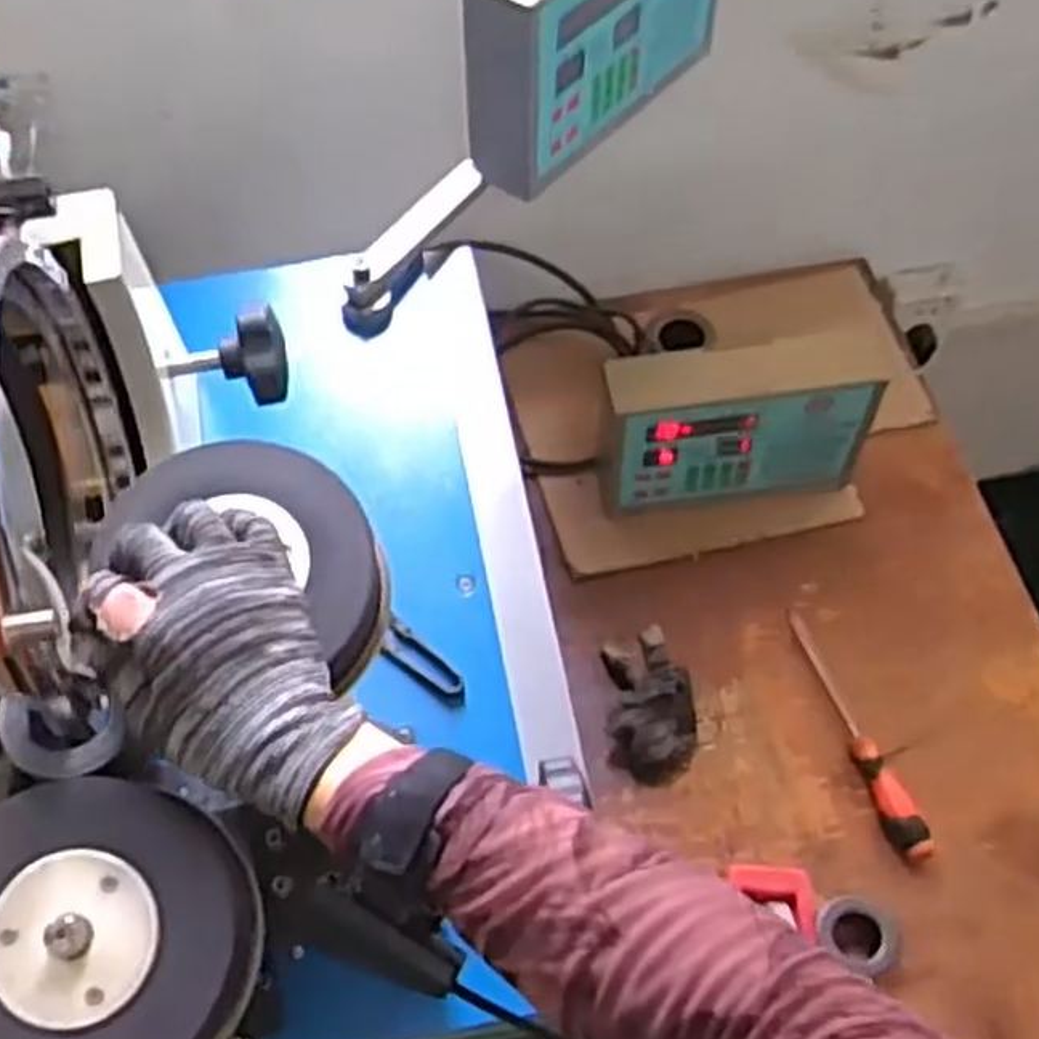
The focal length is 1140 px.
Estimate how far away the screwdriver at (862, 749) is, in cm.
93.1
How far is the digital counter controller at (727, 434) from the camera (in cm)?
99.3
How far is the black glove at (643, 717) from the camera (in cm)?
93.4
